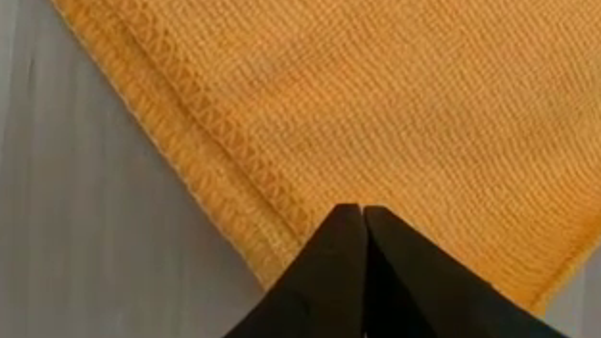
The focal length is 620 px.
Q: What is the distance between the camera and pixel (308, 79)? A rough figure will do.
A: Roughly 137 millimetres from the viewpoint.
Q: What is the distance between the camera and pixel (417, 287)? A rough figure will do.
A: Roughly 74 millimetres from the viewpoint.
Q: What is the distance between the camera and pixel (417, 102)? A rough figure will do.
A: Roughly 144 millimetres from the viewpoint.
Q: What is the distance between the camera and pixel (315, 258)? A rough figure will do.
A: Roughly 82 millimetres from the viewpoint.
